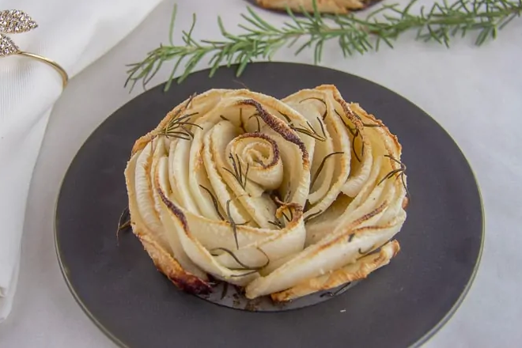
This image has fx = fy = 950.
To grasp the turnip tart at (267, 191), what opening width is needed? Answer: 0.112 m
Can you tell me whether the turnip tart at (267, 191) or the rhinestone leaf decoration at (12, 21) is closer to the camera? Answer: the turnip tart
